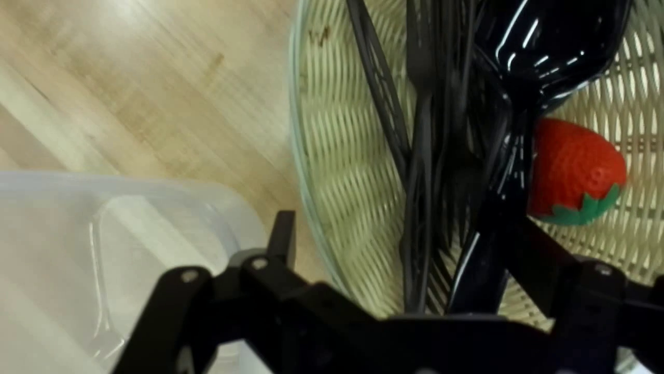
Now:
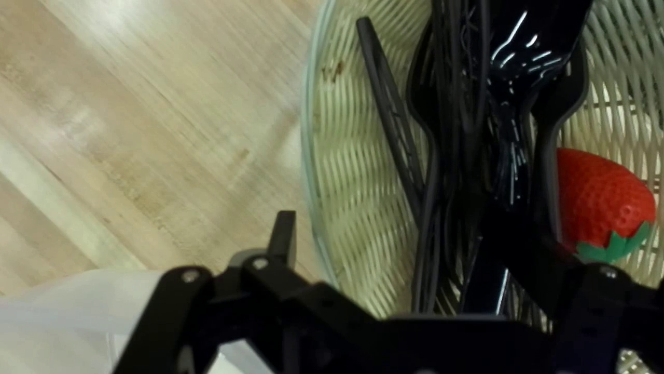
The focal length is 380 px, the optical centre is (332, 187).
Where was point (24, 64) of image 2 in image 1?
out of view
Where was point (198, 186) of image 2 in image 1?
[177, 95]
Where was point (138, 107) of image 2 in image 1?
[117, 19]
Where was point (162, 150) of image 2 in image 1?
[141, 61]
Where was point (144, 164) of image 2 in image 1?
[125, 77]
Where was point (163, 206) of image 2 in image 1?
[144, 119]
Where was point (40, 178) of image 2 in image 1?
[28, 97]
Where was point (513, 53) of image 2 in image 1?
moved
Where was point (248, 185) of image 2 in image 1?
[224, 91]
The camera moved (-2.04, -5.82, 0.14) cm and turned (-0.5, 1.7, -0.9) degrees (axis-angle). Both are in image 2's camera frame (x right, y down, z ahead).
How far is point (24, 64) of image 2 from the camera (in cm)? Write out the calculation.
Same point in image 1: out of view, so can't triangulate
Estimated depth ≈ 22.8 cm
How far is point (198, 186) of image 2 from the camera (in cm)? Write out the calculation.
Same point in image 1: (177, 95)
Lens distortion: small
Without the rotation = (177, 95) rotated by (0.5, -1.7, 0.9) degrees = (165, 88)
Parallax in y = 88 - 186 = -98 px
Pixels from centre = 88 - 187 = -99 px
Depth = (focal length * move down - pixels from centre * move ahead) / parallax = (380 * (-5.82) - (-99) * 0.14) / (-98) = (-2211.6 - (-13.86)) / (-98) = -2197.74 / (-98) = 22.4 cm
